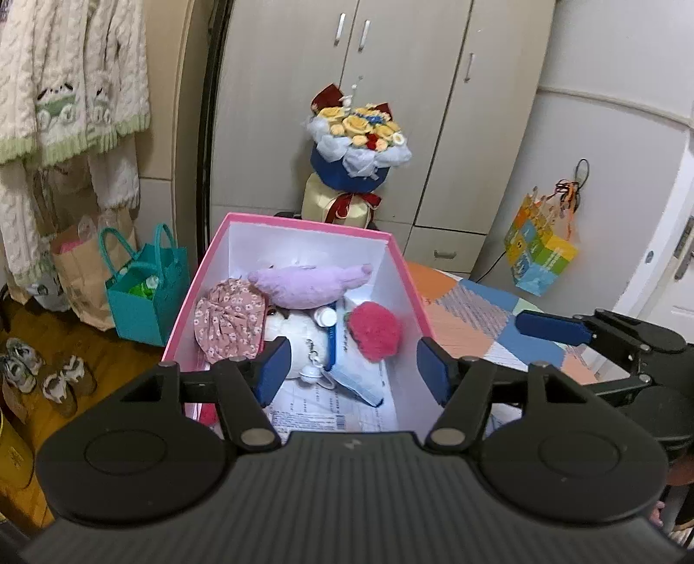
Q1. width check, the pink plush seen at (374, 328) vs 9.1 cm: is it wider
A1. No

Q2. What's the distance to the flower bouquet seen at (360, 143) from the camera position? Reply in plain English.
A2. It's about 68.9 cm away.

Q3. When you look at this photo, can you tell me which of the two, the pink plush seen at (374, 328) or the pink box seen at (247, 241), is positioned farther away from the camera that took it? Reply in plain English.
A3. The pink box is deeper.

